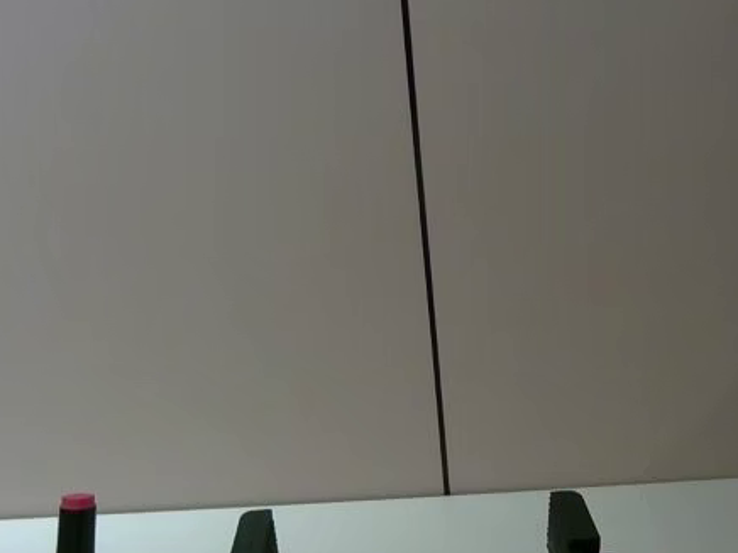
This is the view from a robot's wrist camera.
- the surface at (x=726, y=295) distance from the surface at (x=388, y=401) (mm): 242
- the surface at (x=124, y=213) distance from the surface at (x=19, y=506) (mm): 275
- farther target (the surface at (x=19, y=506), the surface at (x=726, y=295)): surface at (x=19, y=506)
